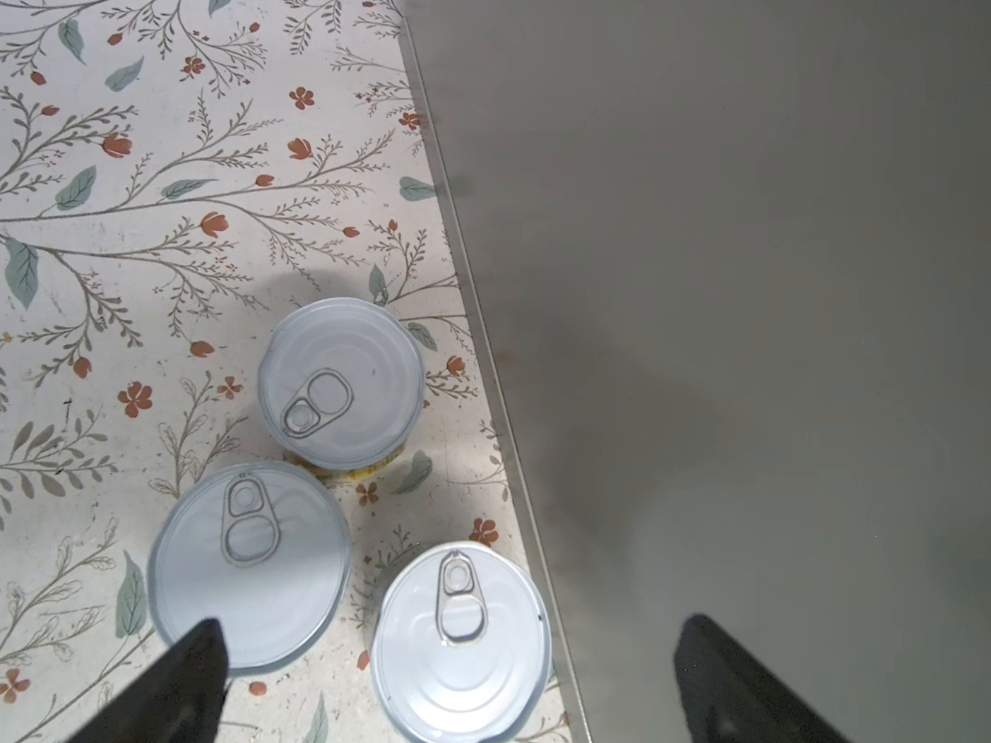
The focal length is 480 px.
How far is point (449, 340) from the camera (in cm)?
29.8
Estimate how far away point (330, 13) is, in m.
0.352
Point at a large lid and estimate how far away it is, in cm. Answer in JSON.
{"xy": [463, 629], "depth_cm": 19.5}
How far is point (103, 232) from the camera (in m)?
0.271
